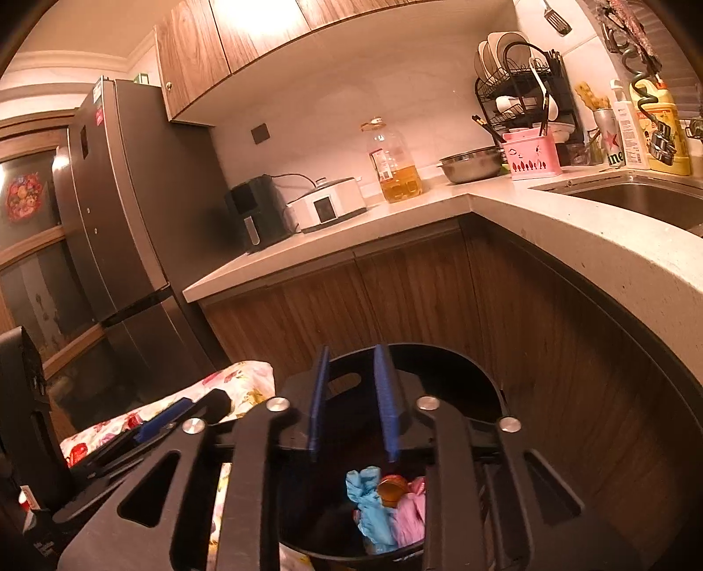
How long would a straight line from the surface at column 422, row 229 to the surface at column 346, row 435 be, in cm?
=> Roughly 54.0 centimetres in a straight line.
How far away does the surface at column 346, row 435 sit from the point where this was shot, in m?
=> 0.308 metres or so.
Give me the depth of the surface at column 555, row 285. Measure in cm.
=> Roughly 31.0 centimetres.
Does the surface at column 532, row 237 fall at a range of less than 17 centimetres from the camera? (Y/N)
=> N.
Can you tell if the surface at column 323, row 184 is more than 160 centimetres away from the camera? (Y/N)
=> N.
